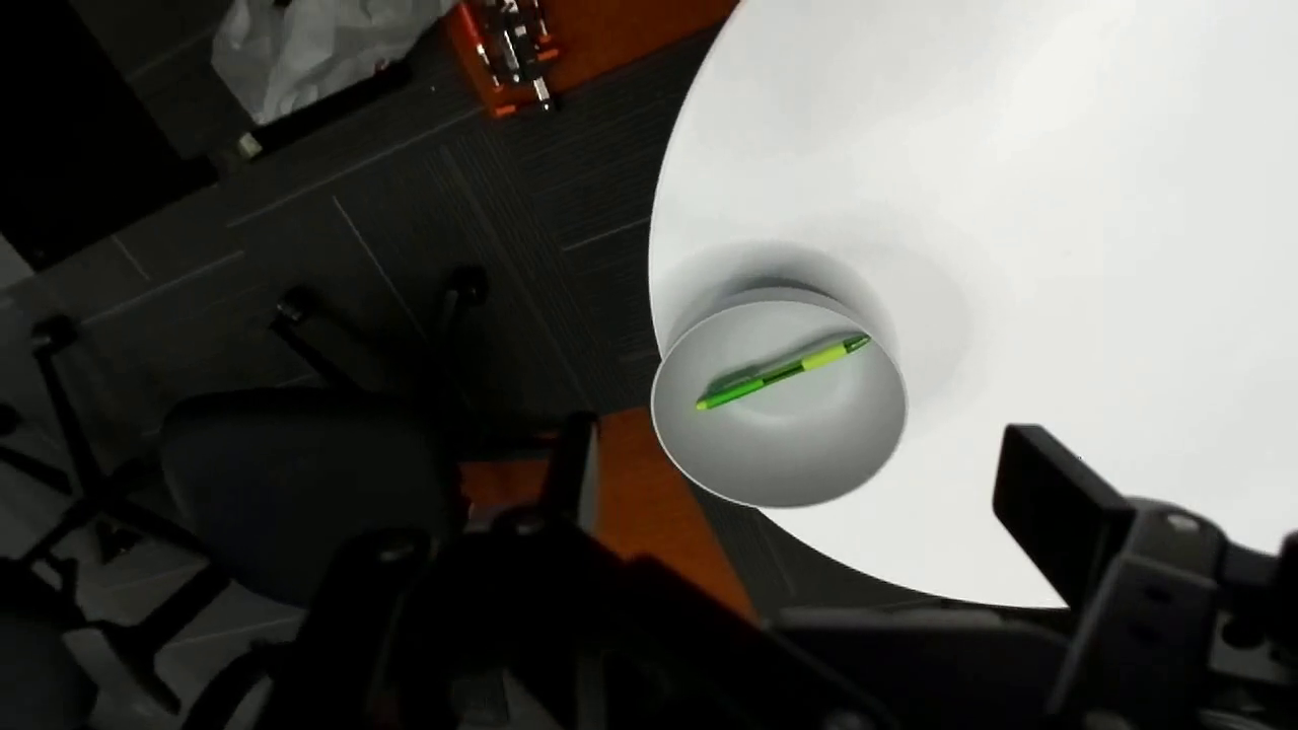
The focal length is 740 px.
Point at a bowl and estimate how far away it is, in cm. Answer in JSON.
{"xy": [792, 468], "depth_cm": 54.3}
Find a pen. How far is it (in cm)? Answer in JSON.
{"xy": [781, 373], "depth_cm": 52.9}
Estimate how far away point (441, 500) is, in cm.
109.0
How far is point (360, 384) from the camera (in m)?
1.575
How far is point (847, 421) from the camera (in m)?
0.533
